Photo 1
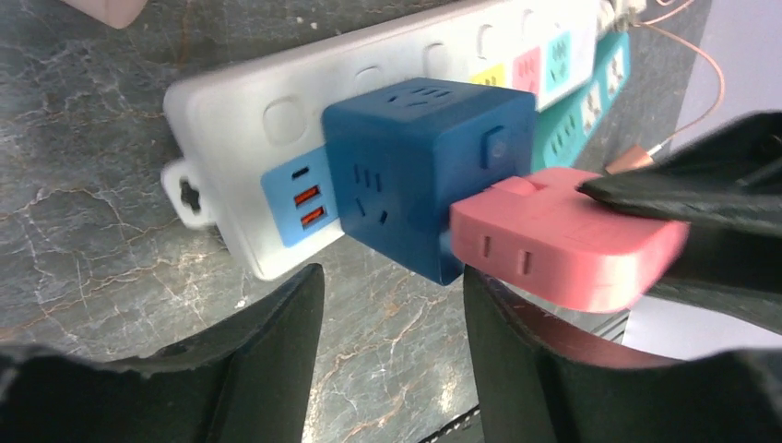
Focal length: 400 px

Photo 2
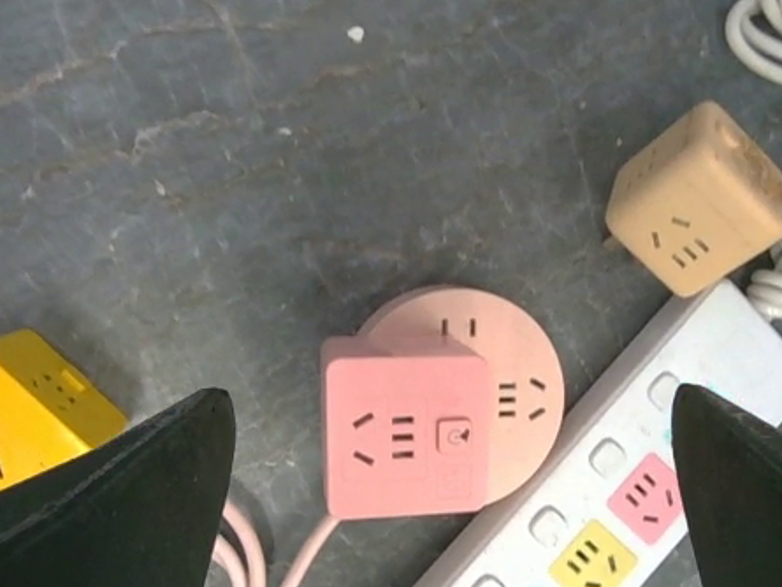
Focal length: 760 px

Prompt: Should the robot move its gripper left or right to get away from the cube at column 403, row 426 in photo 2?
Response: right

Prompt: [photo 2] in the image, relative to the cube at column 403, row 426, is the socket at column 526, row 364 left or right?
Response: right

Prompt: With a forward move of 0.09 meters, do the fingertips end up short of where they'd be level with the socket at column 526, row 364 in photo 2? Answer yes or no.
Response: yes

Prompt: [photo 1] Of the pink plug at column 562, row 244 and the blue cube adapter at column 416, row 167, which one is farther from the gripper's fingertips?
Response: pink plug

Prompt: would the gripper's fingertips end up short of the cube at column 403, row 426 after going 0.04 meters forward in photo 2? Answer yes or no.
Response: yes

